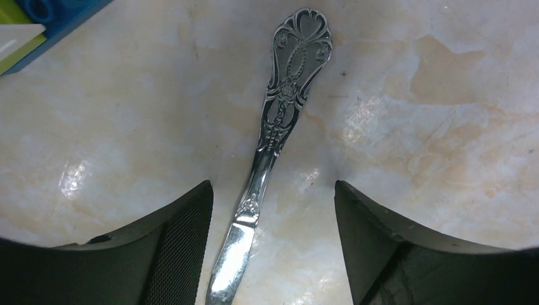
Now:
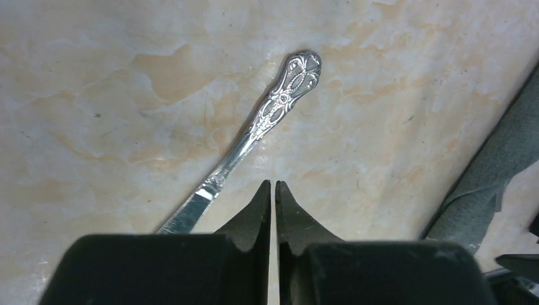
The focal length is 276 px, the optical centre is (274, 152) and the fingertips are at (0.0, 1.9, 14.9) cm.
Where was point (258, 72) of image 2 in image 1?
[519, 120]
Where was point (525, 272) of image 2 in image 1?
out of view
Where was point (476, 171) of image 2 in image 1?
out of view
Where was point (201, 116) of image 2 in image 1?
[428, 132]
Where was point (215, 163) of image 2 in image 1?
[399, 186]
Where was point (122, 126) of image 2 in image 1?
[354, 97]
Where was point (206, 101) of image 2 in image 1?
[446, 120]
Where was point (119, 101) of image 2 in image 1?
[373, 72]
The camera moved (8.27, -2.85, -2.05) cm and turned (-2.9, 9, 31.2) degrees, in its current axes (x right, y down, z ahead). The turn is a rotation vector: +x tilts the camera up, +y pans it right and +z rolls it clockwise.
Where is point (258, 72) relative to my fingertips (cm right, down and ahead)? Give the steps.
Same point in image 1: (519, 120)
Lens distortion: small
Corrected for the turn = (519, 120) rotated by (2.9, -9, -31.2) degrees = (407, 9)
Shift in x = 407 − 258 = 149 px
Pixels from centre = 407 − 274 = 133 px
Depth = (focal length × move right − pixels from centre × move ahead) / shift = (276 × 8.27 − 133 × (-2.05)) / 149 = (2282.52 − (-272.65)) / 149 = 2555.17 / 149 = 17.1 cm
Right of the camera = (x − centre x) × depth / focal length = (258 − 274) × 17.1 / 276 = -1.0 cm
Down from the camera = (y − centre y) × depth / focal length = (72 − 152) × 17.1 / 276 = -5.0 cm
Offset = (right, down, depth) − fingertips = (-1.0, -5.0, 17.1) − (0.0, 1.9, 14.9) = (-1.0, -6.9, 2.2) cm
Between the fingers? no
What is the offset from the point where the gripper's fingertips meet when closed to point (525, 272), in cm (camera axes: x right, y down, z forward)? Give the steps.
Same point in image 1: out of view, so can't triangulate
Estimated depth ≈ 22.9 cm
Right of the camera ≈ 21.1 cm
Down from the camera ≈ 10.1 cm
Offset = (right, down, depth) − fingertips = (21.1, 10.1, 22.9) − (0.0, 1.9, 14.9) = (21.1, 8.2, 8.0) cm
Between the fingers? no
